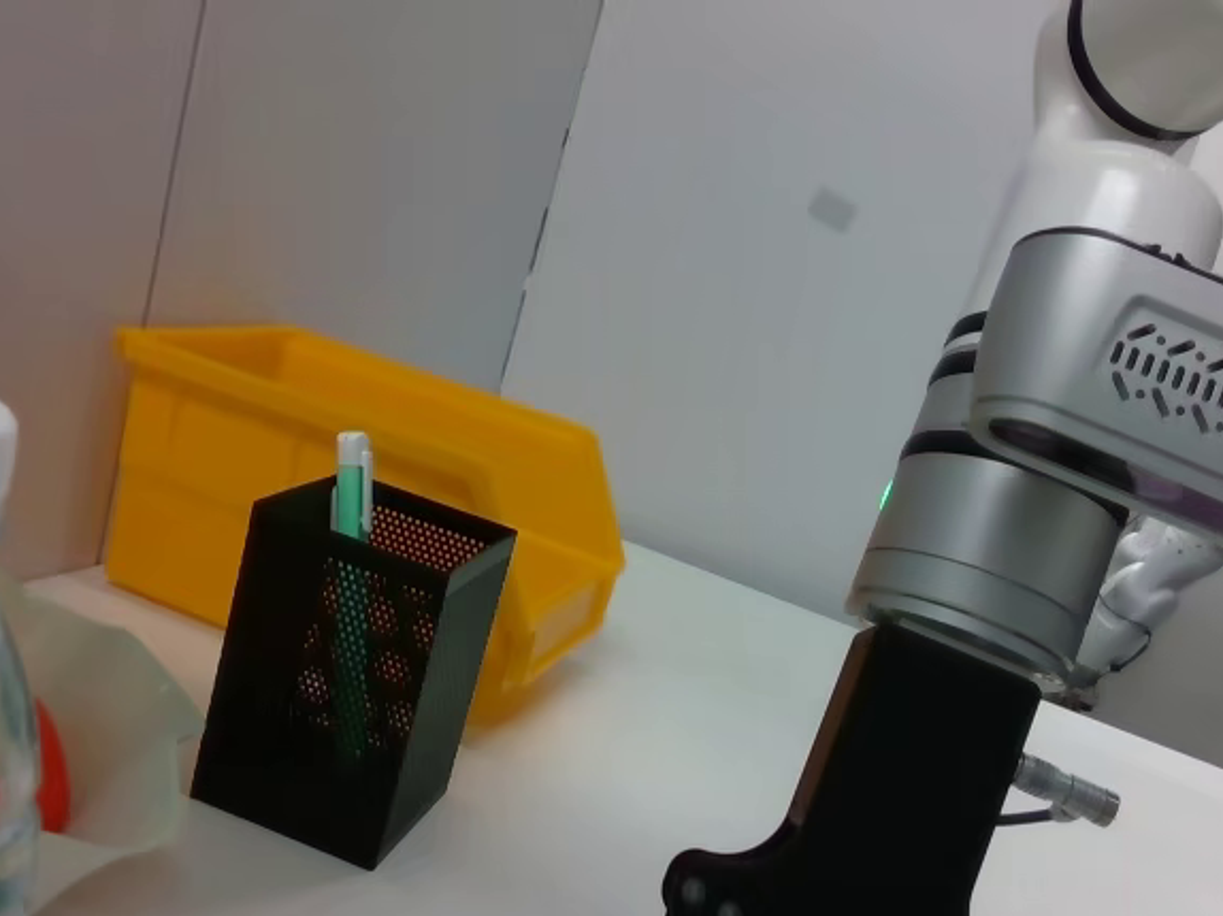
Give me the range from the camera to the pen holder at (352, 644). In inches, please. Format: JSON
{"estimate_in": 16.7}
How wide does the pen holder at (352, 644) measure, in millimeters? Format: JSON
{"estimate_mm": 94}
